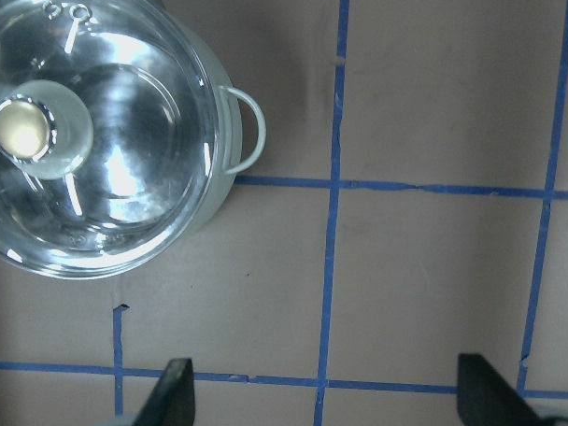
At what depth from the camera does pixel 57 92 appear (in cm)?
30.5

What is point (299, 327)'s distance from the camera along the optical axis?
507 millimetres

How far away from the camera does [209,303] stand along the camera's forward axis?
1.663 ft

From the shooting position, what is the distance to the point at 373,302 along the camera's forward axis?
49.9 centimetres

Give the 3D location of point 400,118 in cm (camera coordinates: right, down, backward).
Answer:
(12.5, -10.2, -46.4)

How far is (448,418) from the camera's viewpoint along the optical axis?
1.701ft

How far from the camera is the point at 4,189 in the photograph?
0.36 m

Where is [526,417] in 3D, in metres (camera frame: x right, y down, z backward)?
(0.062, 0.052, -0.110)

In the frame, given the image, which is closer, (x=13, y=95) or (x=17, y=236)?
(x=13, y=95)

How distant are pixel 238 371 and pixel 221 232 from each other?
170 millimetres

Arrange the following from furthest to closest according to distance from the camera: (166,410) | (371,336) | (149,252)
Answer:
(371,336) > (149,252) > (166,410)

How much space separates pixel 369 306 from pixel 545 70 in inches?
12.47

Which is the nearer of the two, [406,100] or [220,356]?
[406,100]

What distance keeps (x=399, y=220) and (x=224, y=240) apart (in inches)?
7.77

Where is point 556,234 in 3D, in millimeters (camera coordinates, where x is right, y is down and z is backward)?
(303, 23, -478)

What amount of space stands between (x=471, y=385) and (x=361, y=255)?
35.8 centimetres

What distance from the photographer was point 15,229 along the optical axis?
36.4 centimetres

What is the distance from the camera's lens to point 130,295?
20.05 inches

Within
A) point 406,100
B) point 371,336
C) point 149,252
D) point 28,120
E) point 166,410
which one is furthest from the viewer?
point 371,336

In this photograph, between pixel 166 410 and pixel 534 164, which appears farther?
pixel 534 164

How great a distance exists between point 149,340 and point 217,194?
9.21 inches

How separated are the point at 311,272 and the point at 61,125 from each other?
0.30m

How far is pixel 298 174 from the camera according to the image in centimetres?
47.8
